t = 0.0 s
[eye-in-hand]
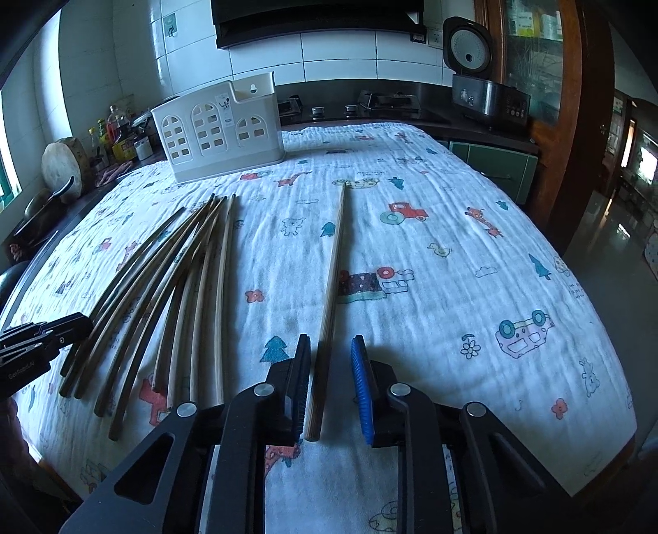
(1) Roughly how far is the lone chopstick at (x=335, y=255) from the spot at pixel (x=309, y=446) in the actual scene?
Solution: 124 millimetres
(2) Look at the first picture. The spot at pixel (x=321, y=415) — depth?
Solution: 103 millimetres
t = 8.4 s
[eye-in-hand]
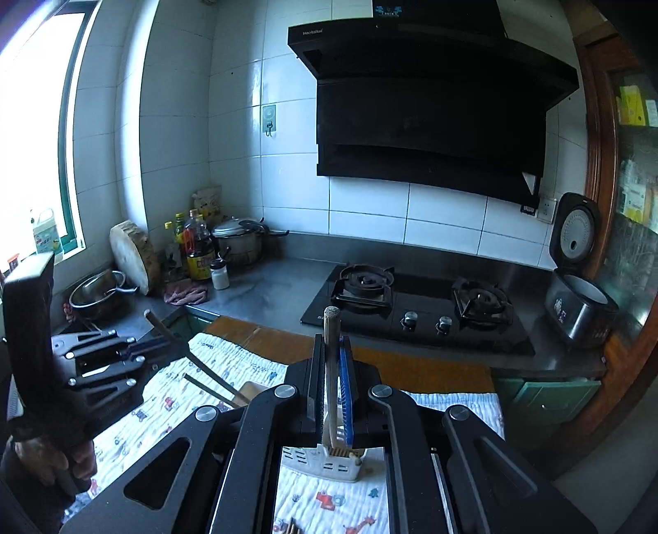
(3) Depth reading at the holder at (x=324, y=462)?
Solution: 287 millimetres
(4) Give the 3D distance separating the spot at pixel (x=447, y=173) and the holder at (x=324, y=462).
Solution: 933 millimetres
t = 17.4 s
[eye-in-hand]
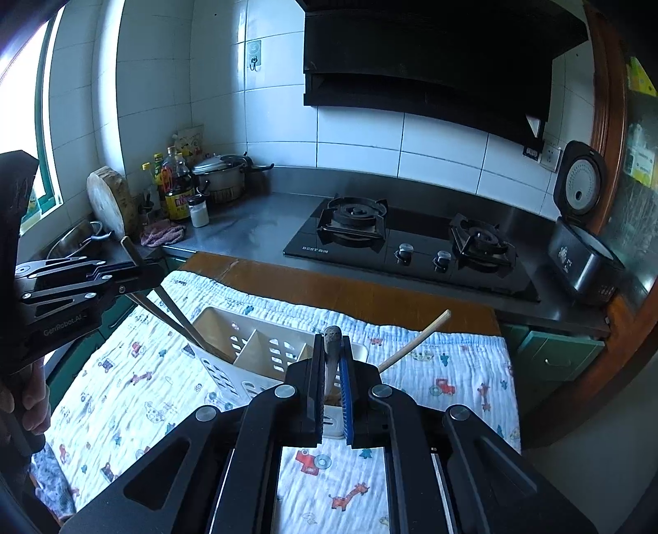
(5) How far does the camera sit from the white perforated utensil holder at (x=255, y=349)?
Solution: 282 millimetres
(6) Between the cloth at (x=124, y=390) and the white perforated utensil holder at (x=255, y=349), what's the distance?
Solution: 289 millimetres
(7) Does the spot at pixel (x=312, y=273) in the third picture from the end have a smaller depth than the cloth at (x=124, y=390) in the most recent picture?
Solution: yep
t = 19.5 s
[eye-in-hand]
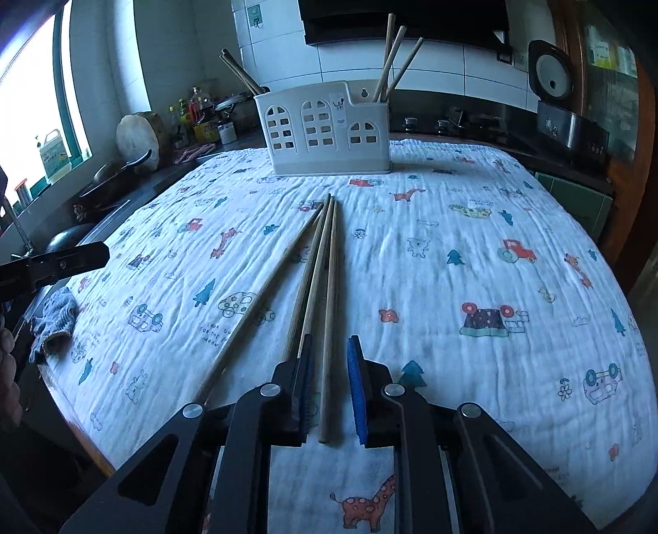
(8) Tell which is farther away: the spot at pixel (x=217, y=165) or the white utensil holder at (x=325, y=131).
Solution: the spot at pixel (x=217, y=165)
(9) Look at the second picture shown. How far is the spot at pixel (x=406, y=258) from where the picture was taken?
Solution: 1022 millimetres
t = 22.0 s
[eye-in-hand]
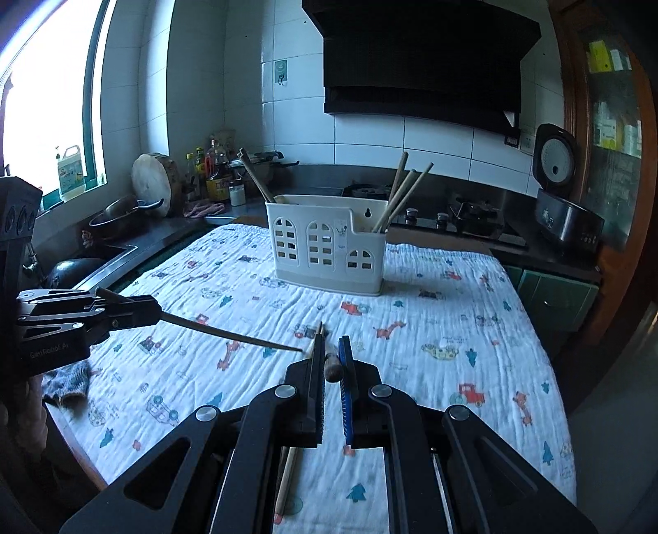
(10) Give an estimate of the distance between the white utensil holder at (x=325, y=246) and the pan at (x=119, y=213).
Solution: 900 millimetres
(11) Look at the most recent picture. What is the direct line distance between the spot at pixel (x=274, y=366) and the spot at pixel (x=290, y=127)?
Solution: 1214 millimetres
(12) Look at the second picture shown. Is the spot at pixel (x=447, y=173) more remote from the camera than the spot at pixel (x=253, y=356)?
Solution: yep
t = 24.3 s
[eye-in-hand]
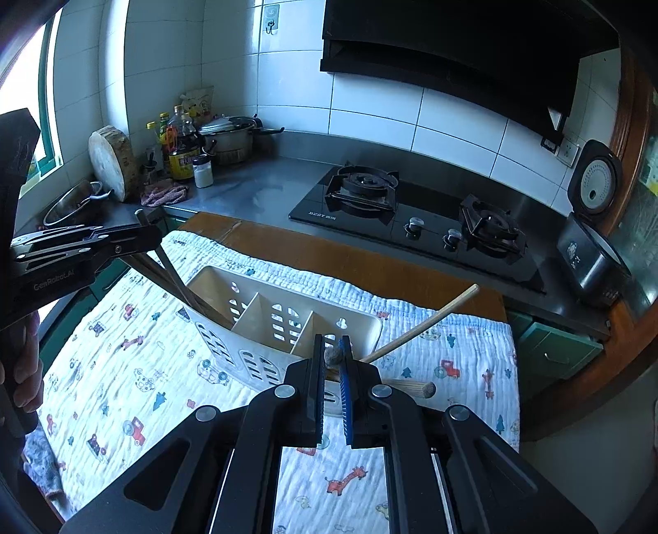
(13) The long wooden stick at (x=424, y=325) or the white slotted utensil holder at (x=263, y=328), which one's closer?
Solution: the long wooden stick
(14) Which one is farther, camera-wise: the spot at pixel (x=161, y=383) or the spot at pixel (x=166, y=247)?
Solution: the spot at pixel (x=166, y=247)
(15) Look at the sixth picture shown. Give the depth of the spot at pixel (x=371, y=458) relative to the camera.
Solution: 244 millimetres
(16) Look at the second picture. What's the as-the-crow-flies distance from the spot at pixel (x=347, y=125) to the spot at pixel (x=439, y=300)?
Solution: 714 millimetres
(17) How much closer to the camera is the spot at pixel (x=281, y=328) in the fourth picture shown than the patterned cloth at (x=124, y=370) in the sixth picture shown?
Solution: 116 millimetres
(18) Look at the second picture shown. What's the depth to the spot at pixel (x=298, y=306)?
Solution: 817 millimetres
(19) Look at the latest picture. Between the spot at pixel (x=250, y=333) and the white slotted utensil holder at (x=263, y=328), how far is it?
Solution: 23 millimetres
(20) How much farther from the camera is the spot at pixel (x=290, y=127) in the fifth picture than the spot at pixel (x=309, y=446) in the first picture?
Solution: 1017 millimetres
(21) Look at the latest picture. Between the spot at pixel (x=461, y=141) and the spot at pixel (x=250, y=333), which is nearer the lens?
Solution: the spot at pixel (x=250, y=333)
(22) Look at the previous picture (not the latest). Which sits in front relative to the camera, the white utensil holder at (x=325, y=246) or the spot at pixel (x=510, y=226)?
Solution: the white utensil holder at (x=325, y=246)
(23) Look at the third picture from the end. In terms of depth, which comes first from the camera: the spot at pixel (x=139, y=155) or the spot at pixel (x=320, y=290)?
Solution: the spot at pixel (x=320, y=290)
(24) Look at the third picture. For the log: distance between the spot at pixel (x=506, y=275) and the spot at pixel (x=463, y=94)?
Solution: 616 millimetres
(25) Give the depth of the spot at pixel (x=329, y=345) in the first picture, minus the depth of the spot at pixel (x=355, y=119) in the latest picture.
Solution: -684 millimetres
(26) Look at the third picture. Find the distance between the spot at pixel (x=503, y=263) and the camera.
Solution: 650 millimetres
